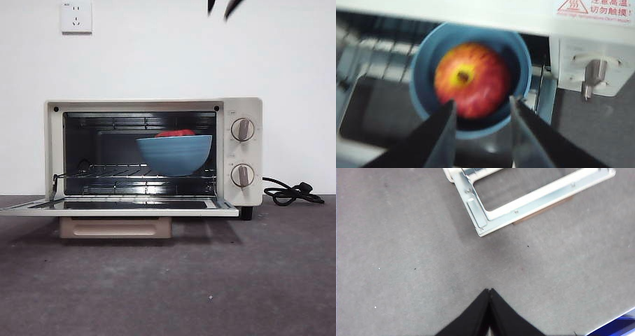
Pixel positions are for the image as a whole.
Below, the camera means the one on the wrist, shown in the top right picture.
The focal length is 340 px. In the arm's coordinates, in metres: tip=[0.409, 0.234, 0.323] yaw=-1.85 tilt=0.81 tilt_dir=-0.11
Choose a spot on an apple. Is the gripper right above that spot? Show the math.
Apple: pixel (471, 80)
Where the gripper would land: (510, 143)
Offset right in the picture ≈ -0.039 m
Offset up in the picture ≈ 0.064 m
Picture right, in the arm's axes = (cos(yaw), sin(yaw)) = (cos(-1.85), sin(-1.85)) = (-0.276, -0.961)
Picture up, in the arm's axes = (-sin(yaw), cos(yaw)) = (0.961, -0.276)
Move = offset right × picture right + offset up × picture up = -0.039 × (-0.276, -0.961) + 0.064 × (0.961, -0.276) = (0.072, 0.020) m
Goal = tip + move = (0.409, 0.234) + (0.072, 0.020) = (0.481, 0.254) m
Length of the move = √(0.072² + 0.020²) = 0.075 m
Lined up (within 0.02 m)? 0.075 ≥ 0.02, so no
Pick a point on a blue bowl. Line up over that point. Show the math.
Blue bowl: pixel (424, 78)
Where the gripper would land: (510, 143)
Offset right in the picture ≈ -0.092 m
Offset up in the picture ≈ 0.075 m
Picture right, in the arm's axes = (cos(yaw), sin(yaw)) = (cos(-1.85), sin(-1.85)) = (-0.276, -0.961)
Picture up, in the arm's axes = (-sin(yaw), cos(yaw)) = (0.961, -0.276)
Move = offset right × picture right + offset up × picture up = -0.092 × (-0.276, -0.961) + 0.075 × (0.961, -0.276) = (0.097, 0.068) m
Goal = tip + move = (0.409, 0.234) + (0.097, 0.068) = (0.506, 0.302) m
Length of the move = √(0.097² + 0.068²) = 0.118 m
Already lined up (within 0.02 m)? 0.118 ≥ 0.02, so no
